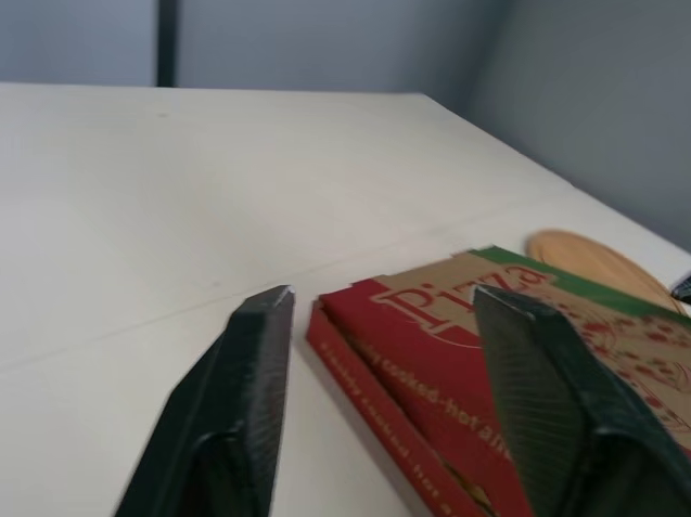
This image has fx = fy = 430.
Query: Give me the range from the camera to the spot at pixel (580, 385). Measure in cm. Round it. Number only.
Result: 6
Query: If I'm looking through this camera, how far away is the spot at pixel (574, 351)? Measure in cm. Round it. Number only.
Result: 7
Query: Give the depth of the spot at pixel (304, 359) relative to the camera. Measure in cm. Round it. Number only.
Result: 29
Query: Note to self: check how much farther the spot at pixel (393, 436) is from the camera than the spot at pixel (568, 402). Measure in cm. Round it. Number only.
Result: 18
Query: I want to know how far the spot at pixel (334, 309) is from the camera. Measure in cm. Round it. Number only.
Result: 27
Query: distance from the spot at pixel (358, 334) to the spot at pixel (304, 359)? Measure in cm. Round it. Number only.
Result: 5
